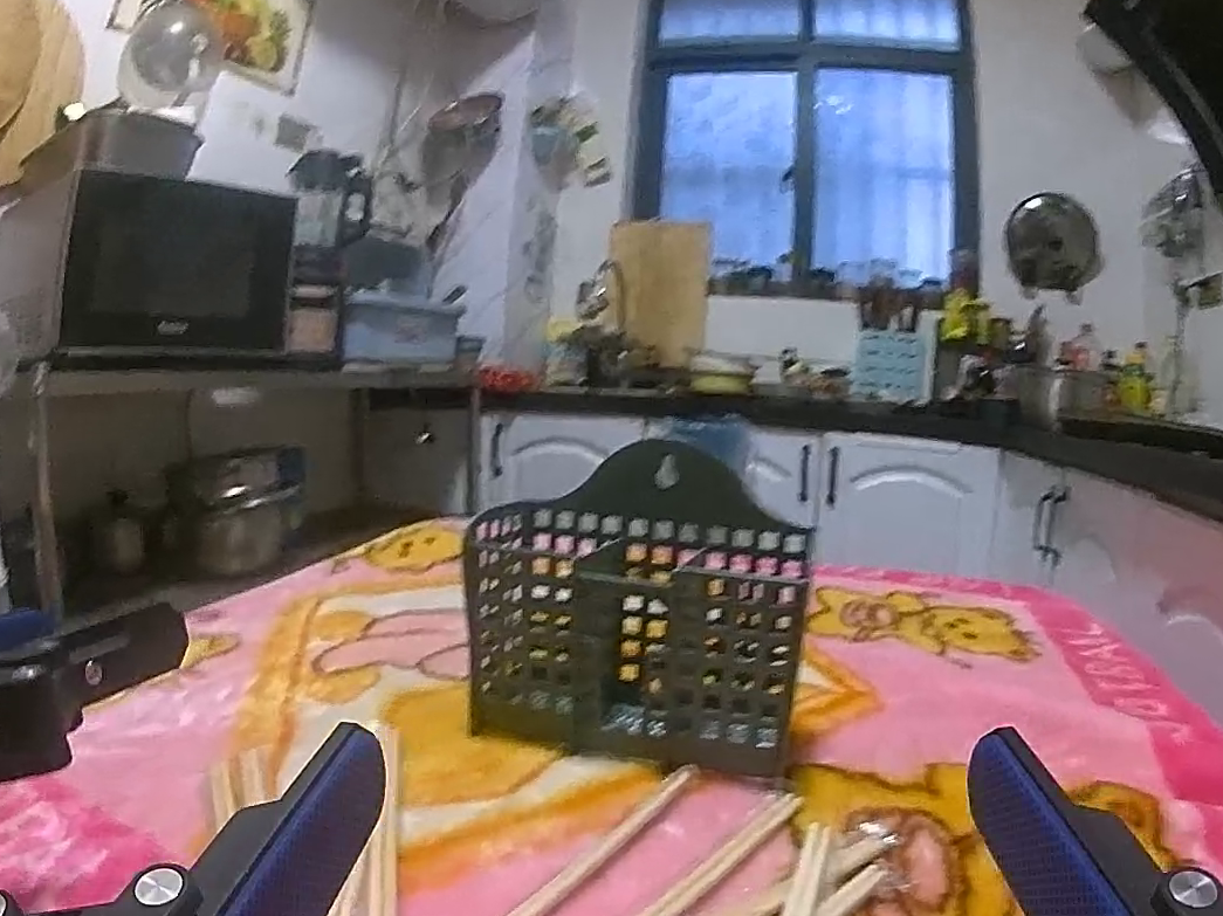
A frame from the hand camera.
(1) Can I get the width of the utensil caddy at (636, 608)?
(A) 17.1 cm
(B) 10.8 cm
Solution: (A) 17.1 cm
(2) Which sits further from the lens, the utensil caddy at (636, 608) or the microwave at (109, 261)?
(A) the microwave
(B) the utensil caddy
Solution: (A) the microwave
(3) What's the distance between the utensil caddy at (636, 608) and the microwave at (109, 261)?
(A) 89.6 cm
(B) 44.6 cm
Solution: (A) 89.6 cm
